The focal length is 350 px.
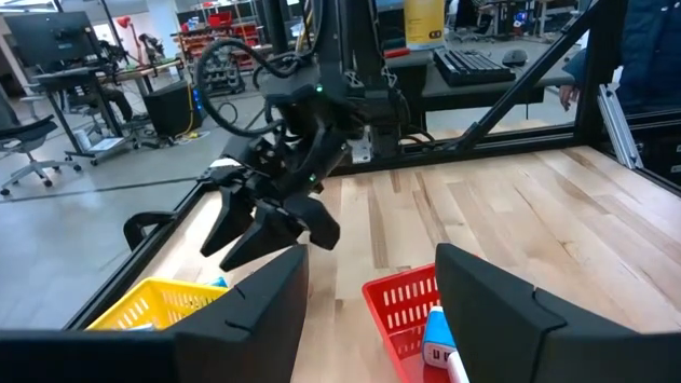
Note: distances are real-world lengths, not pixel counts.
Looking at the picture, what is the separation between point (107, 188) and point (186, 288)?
3455mm

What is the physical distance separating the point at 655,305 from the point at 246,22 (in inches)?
218.18

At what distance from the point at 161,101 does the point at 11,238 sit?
188.7 cm

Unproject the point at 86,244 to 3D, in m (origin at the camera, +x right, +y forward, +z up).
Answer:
(-1.704, 2.336, -0.355)

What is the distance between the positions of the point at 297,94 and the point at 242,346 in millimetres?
317

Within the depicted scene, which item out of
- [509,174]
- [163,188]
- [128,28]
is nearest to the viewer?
[509,174]

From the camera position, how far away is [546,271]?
0.362m

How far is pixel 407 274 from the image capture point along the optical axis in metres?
0.303

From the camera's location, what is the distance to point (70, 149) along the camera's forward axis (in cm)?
377.0

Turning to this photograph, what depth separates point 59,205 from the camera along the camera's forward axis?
9.795 feet

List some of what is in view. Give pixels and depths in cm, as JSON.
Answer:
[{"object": "red tray", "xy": [399, 305], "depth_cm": 30.6}]

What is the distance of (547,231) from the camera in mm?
420

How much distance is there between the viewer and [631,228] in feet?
1.323

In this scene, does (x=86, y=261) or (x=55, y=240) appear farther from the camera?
(x=55, y=240)

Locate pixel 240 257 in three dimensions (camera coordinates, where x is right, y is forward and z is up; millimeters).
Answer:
(-100, 350, -66)

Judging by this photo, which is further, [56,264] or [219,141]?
[219,141]

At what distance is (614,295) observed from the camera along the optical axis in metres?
0.322

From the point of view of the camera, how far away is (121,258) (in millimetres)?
2125
